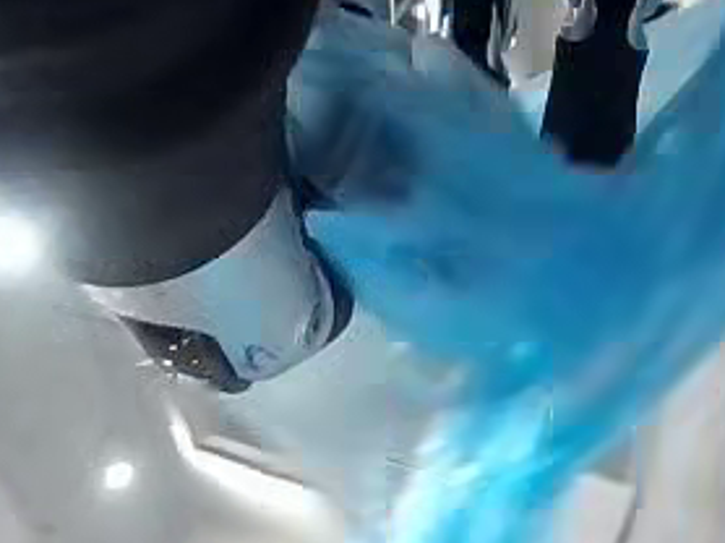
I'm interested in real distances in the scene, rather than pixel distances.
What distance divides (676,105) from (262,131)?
2.53 inches

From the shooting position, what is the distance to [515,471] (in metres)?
0.145

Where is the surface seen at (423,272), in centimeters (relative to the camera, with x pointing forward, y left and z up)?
(12.3, -0.9, 0.0)

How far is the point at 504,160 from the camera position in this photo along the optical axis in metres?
0.117

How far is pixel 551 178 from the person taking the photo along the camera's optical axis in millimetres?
115

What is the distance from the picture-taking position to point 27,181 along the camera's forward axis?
6.9cm

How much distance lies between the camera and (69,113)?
6.4cm

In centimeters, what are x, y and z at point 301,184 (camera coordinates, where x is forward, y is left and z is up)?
(11.2, 0.9, 1.3)

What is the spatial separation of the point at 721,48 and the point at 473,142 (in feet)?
0.162

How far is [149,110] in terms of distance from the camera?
6.6cm

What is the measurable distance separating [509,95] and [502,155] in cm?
1.1

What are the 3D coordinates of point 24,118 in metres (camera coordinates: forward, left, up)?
(0.063, 0.027, 0.012)

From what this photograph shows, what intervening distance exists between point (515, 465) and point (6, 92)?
0.111 metres

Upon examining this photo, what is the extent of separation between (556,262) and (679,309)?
1.9 cm

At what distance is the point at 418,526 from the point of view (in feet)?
0.516

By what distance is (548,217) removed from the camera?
0.119 metres

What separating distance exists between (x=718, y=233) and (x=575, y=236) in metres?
0.021

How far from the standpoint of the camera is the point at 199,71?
0.066 m
